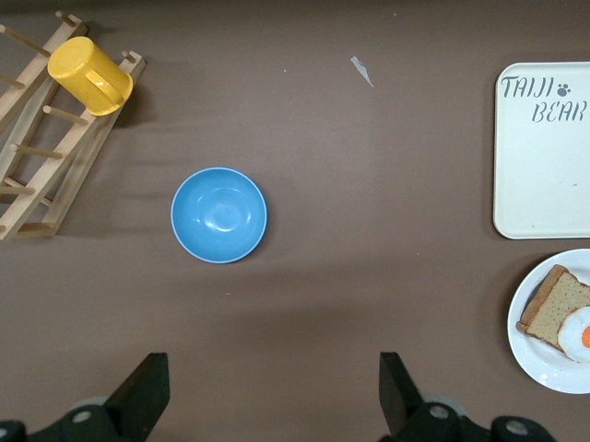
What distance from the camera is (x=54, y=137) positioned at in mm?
540

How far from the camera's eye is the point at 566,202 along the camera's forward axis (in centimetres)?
54.6

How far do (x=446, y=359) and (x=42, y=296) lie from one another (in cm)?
64.4

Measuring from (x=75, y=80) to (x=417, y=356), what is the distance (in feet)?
2.007

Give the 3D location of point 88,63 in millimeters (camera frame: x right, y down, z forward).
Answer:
(-250, -195, 424)

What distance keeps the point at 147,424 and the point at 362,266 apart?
45.2cm

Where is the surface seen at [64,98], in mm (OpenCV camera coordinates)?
(-353, -192, 536)

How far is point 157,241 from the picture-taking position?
0.550m

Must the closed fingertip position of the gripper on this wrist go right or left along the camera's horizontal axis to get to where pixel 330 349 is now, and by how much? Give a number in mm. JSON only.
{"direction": "right", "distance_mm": 62}

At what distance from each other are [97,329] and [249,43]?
50.1 cm

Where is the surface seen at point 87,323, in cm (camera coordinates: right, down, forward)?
(-33.2, 15.5, 55.8)

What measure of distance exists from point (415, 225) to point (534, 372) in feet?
0.936

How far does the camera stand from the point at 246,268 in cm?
55.3

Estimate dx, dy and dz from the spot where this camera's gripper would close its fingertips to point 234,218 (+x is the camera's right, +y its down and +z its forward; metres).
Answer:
(-0.085, -0.072, 0.373)

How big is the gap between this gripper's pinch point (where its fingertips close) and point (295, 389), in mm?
447

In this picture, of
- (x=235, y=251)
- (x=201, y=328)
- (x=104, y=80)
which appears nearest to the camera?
(x=104, y=80)

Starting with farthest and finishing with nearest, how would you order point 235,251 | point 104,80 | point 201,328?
point 201,328 > point 235,251 > point 104,80

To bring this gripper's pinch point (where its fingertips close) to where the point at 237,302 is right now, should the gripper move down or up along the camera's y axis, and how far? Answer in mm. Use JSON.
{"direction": "down", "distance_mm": 58}

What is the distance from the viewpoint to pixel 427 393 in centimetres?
56.6

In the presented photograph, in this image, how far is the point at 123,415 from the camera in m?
0.114

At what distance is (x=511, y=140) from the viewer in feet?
1.773

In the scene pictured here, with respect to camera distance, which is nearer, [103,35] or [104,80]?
[104,80]

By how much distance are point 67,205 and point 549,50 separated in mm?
766

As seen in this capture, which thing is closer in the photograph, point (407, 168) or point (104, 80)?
point (104, 80)

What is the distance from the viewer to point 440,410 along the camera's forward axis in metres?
0.103

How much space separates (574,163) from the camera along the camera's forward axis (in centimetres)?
54.2
